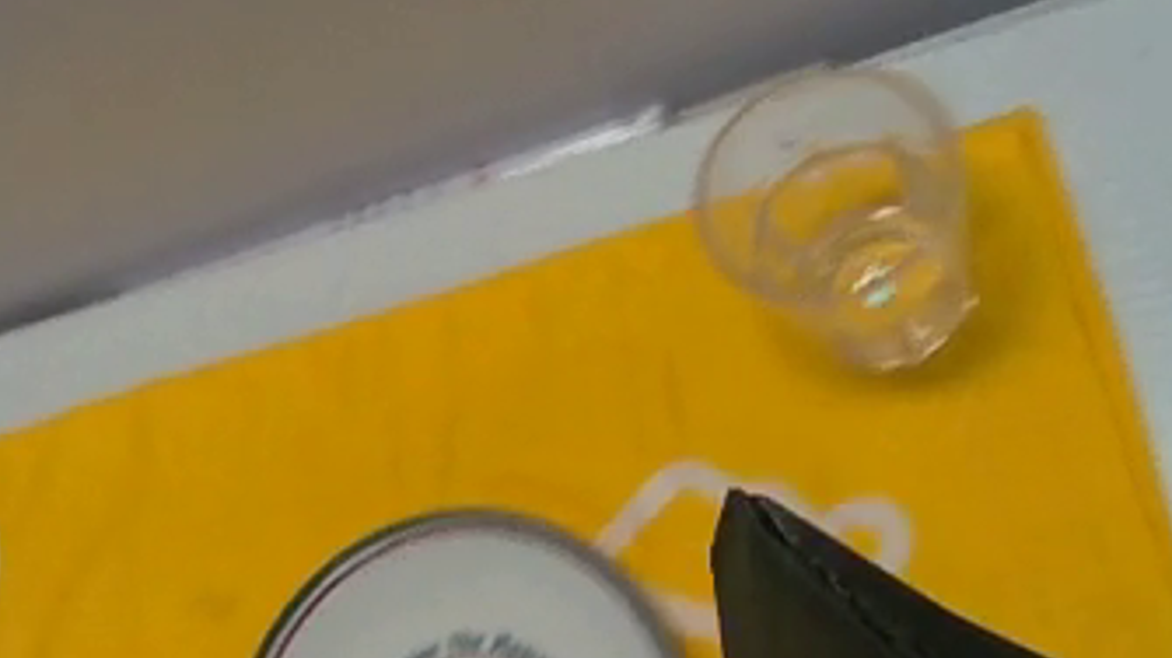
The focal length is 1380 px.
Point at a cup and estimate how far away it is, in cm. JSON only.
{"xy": [830, 194], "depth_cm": 47.8}
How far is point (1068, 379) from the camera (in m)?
0.46
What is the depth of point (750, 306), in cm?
52.7
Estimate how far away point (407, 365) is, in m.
0.60
